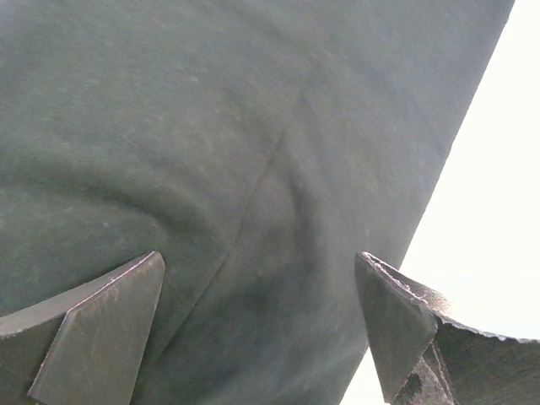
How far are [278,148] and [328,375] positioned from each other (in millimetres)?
131

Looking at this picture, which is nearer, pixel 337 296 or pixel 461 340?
pixel 461 340

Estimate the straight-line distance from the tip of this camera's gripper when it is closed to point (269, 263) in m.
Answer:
0.02

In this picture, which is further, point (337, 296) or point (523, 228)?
point (523, 228)

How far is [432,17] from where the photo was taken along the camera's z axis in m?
0.21

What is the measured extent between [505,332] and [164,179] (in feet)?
0.42

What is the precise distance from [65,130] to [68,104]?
11 mm

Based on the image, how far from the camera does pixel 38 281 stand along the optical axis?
120 millimetres

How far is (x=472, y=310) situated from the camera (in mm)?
83

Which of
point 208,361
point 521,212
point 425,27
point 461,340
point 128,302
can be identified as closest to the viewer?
point 461,340

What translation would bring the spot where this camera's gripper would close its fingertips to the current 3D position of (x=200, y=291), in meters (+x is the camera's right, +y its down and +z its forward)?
(-0.027, 0.016, 0.004)

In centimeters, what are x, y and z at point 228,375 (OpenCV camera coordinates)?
(-2.3, 8.2, 15.7)

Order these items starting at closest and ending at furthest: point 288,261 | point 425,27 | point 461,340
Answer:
point 461,340
point 288,261
point 425,27

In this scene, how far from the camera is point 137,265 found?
4.78 inches

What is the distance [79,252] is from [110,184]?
29 mm

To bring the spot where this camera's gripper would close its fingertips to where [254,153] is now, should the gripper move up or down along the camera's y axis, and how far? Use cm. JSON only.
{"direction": "up", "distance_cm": 5.0}

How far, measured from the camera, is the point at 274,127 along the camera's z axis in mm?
170

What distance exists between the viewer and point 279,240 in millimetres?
171

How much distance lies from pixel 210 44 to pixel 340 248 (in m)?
0.13

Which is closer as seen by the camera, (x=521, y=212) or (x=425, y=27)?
(x=425, y=27)

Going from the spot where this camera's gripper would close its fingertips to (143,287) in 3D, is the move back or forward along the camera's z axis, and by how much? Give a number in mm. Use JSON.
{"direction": "back", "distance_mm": 25}

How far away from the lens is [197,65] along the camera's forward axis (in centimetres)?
15.5

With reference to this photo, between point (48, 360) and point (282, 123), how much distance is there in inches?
5.37

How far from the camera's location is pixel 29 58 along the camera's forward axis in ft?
0.42

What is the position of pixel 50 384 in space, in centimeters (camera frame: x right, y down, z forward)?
(-5.0, 4.0, 7.2)

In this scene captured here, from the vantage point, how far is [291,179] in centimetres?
17.3

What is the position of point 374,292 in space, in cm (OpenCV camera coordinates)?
(3.6, 3.2, 12.0)
